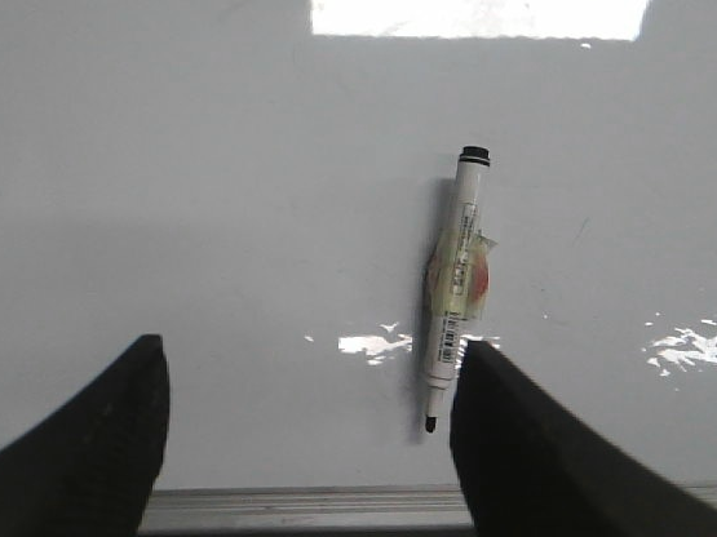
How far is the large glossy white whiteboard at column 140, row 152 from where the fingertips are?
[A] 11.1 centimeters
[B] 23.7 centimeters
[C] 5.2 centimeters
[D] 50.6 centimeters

B

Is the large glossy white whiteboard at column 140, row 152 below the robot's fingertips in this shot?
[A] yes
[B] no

B

